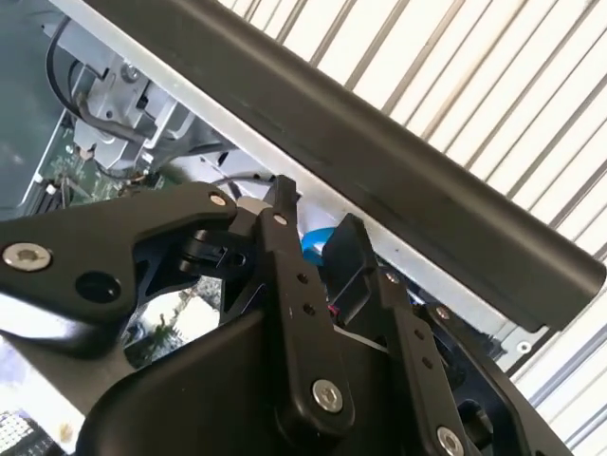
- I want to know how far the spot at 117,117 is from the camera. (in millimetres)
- 274 millimetres
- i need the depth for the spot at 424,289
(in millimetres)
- 156 millimetres
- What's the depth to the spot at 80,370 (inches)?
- 2.4 inches
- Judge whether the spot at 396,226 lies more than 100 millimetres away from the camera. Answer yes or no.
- Yes
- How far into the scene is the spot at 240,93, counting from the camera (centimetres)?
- 17.0 centimetres
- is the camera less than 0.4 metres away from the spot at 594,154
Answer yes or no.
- Yes
